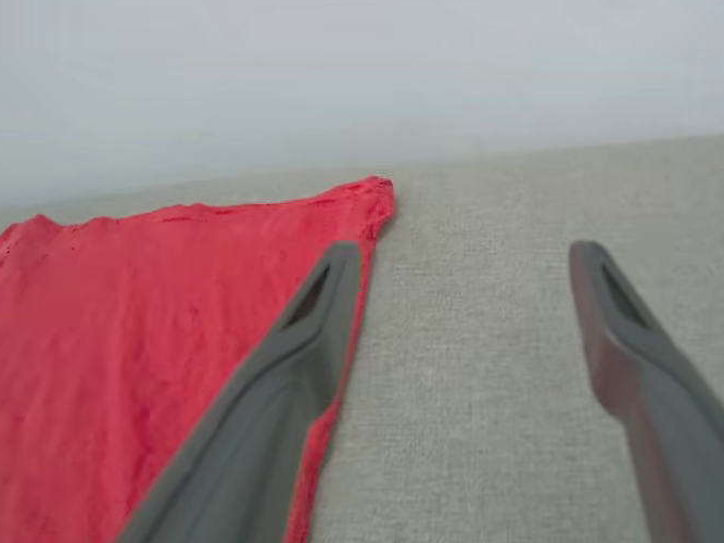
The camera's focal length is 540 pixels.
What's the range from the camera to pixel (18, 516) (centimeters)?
29.1 cm
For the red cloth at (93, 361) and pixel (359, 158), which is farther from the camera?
Pixel (359, 158)
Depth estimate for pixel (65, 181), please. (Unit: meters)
0.760 m
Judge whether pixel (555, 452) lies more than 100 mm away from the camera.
Yes
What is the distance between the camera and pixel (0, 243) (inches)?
19.2 in
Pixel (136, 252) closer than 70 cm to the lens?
Yes
